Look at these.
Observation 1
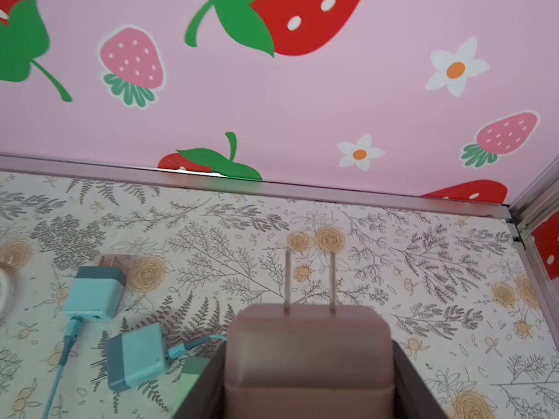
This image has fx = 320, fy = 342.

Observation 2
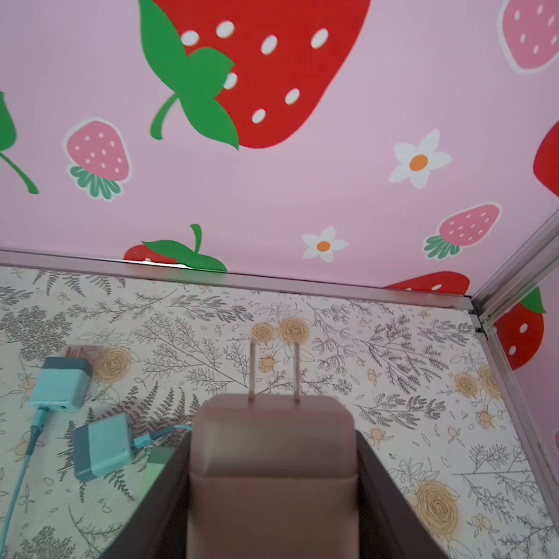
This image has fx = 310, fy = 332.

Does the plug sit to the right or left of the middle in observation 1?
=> left
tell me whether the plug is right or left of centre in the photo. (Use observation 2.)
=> left
